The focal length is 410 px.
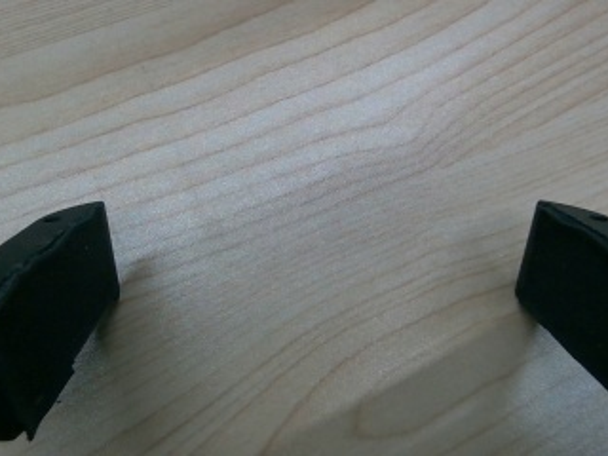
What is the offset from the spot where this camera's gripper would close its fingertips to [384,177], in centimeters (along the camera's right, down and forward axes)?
(1.6, -1.6, 0.2)

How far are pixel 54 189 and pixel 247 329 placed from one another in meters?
0.065

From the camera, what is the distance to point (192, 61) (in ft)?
0.412

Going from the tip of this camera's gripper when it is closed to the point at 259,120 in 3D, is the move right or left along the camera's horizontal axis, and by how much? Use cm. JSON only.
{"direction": "left", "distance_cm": 1.9}

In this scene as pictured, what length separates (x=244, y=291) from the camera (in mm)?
101

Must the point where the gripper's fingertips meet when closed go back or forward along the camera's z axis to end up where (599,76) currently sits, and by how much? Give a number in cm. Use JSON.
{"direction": "forward", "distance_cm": 1.9}

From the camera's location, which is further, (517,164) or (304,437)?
(517,164)

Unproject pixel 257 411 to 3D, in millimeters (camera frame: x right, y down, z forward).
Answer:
(-11, 41, 92)

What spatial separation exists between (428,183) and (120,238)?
3.27 inches

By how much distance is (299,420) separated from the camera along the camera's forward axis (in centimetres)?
9.1

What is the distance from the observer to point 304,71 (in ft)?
0.413

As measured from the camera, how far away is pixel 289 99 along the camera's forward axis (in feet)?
0.400

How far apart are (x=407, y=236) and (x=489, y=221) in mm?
23

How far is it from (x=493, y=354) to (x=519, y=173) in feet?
0.166

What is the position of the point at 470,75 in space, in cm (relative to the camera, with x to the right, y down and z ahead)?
(5.1, -4.7, 12.8)

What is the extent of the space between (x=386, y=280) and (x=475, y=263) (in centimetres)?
2.4

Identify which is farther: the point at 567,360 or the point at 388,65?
the point at 388,65

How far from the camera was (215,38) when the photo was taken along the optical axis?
0.129 metres

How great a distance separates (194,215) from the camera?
10.7cm

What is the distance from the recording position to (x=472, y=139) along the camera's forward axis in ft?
0.393

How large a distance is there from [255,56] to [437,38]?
5.9 centimetres

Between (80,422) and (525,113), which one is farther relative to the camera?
(525,113)

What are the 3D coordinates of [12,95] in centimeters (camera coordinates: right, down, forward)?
(-8.6, -3.9, 11.8)

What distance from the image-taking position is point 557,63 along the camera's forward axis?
132 mm

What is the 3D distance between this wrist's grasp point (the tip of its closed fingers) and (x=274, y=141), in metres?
0.030
